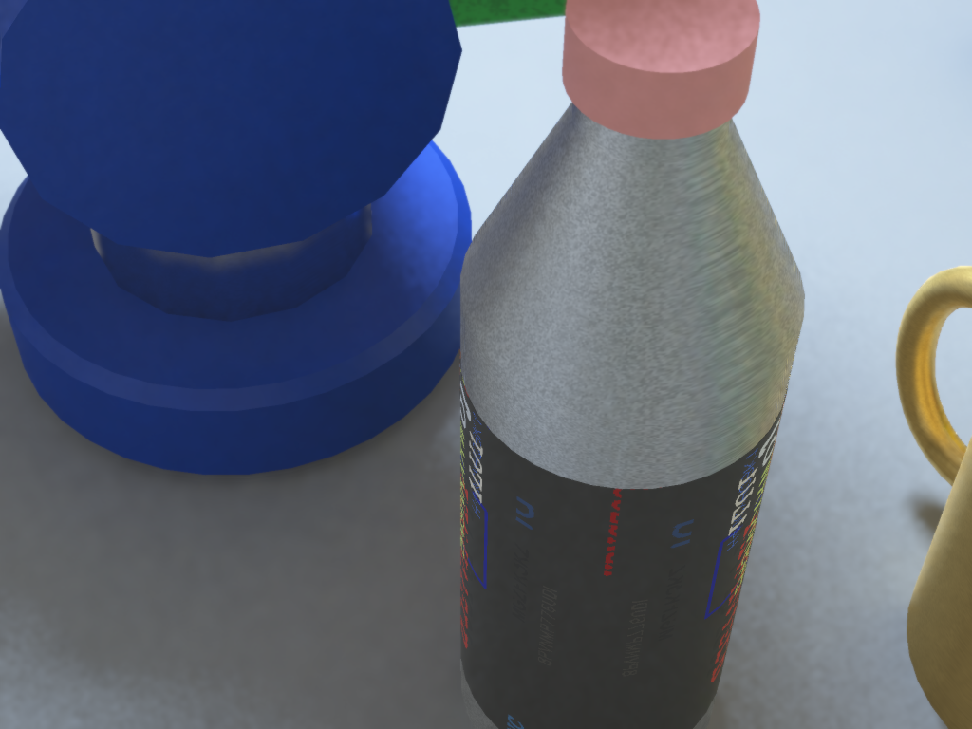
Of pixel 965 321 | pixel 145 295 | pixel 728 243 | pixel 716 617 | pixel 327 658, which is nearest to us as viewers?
pixel 728 243

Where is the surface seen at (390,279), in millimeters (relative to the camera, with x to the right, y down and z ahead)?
(-26, -23, 446)

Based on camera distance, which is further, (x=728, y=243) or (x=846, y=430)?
(x=846, y=430)

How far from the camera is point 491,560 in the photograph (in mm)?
333

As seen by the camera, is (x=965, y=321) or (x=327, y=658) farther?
(x=965, y=321)

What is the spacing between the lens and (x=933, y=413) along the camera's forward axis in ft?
1.381

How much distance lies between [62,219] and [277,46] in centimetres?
13.3

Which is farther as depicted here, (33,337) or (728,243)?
(33,337)

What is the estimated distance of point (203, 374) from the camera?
1.389ft

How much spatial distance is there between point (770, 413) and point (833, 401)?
0.569ft

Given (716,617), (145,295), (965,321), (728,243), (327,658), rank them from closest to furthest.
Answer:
(728,243) → (716,617) → (327,658) → (145,295) → (965,321)

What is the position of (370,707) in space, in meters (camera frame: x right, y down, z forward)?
(-0.028, 0.084, 0.400)

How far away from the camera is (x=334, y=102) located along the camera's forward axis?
36.9cm

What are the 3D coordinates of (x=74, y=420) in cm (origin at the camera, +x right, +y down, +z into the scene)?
(-11.2, 1.5, 44.6)

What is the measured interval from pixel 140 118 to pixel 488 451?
4.48 inches

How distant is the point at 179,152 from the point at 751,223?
147 mm

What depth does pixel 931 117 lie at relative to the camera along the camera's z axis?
21.50 inches

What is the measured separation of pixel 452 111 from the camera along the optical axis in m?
0.545

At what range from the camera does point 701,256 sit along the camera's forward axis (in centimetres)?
26.9

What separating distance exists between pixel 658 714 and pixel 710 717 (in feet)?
0.138

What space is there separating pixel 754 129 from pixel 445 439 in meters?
0.164

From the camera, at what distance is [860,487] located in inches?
17.54

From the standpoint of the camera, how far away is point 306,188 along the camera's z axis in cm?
38.6
